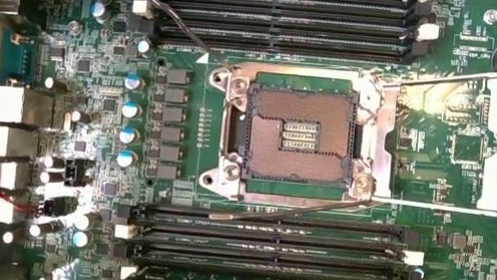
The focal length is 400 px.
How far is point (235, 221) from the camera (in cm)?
21.5
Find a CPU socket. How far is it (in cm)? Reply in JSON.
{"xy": [305, 134], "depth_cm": 21.6}
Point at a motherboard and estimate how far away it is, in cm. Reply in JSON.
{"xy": [389, 110], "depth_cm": 20.4}
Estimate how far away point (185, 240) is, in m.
0.22
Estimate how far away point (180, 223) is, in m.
0.22
